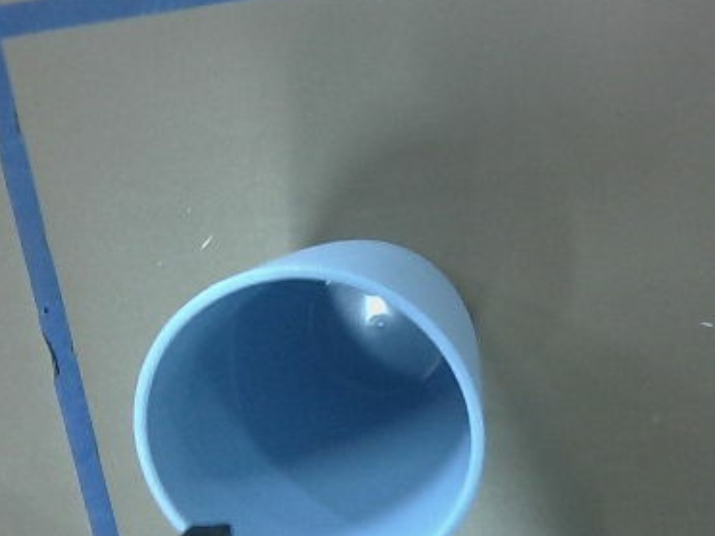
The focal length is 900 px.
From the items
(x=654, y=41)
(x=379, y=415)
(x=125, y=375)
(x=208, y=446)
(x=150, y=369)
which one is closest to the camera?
(x=150, y=369)

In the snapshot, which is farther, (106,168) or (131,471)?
(131,471)

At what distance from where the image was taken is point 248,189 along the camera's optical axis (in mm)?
298

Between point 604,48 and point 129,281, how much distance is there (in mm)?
172

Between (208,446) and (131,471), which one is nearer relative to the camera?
(208,446)

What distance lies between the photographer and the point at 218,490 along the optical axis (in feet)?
0.73

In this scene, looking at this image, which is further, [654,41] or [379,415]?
[379,415]

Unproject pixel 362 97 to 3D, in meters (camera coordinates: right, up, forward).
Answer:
(0.002, 0.053, 0.286)

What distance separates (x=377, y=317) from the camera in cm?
29.8

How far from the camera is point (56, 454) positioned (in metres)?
0.33

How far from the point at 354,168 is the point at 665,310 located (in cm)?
11.0

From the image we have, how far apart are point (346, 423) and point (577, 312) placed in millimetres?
82

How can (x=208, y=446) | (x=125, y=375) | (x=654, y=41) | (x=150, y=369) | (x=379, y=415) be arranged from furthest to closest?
(x=125, y=375) → (x=379, y=415) → (x=654, y=41) → (x=208, y=446) → (x=150, y=369)

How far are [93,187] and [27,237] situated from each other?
0.03 meters

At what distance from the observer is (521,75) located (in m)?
0.28

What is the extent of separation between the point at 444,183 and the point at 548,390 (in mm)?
77

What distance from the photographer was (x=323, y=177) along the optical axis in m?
0.29

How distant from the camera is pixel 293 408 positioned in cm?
27.7

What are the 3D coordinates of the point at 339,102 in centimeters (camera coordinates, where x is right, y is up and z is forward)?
(-0.5, 5.2, 28.8)

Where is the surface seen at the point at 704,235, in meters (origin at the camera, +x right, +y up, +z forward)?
(0.108, 0.010, 0.274)

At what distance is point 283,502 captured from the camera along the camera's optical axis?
234 millimetres

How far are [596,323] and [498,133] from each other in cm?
6.9

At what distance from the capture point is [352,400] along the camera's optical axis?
0.969ft
